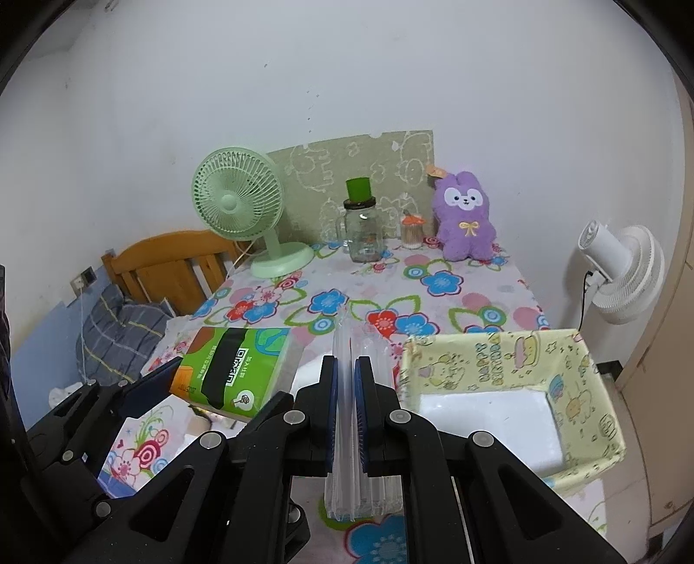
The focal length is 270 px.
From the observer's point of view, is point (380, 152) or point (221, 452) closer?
point (221, 452)

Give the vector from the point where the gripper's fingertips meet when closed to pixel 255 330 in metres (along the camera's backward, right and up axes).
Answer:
(-0.014, -0.051, 0.018)

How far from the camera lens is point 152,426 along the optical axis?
0.299 m

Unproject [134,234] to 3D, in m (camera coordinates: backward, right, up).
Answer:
(-0.867, -0.907, 0.274)

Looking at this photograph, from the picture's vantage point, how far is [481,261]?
532 millimetres

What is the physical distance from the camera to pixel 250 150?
0.438 m

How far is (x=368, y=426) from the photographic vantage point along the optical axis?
0.245 feet

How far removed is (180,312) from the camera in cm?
102.3

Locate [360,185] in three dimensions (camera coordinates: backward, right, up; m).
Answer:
(-0.525, 0.032, 0.235)

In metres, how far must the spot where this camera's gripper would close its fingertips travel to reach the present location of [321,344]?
0.286

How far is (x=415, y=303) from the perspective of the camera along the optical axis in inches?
17.96

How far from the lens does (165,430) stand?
294mm

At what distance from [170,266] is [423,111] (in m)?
1.007

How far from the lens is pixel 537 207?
1.844 feet

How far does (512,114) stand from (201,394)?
2.537 feet

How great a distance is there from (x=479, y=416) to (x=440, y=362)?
8.6cm

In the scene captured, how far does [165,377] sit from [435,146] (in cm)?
67.6

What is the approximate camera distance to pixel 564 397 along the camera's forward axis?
0.645ft

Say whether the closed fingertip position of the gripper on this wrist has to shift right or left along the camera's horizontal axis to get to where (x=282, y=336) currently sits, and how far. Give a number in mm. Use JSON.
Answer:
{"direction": "left", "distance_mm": 34}

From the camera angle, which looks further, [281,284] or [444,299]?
[281,284]

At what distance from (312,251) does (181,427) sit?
0.521m

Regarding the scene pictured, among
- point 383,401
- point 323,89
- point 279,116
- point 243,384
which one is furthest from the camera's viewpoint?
point 279,116

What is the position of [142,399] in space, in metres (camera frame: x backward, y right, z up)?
(-0.109, -0.113, -0.057)

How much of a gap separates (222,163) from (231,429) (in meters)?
0.473

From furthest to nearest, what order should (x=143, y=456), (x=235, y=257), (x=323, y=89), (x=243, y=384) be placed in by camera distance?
(x=235, y=257) > (x=323, y=89) > (x=143, y=456) > (x=243, y=384)

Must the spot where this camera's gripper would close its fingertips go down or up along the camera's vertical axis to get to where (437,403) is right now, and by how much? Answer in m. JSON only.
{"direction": "down", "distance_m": 0.083}

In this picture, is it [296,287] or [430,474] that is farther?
[296,287]
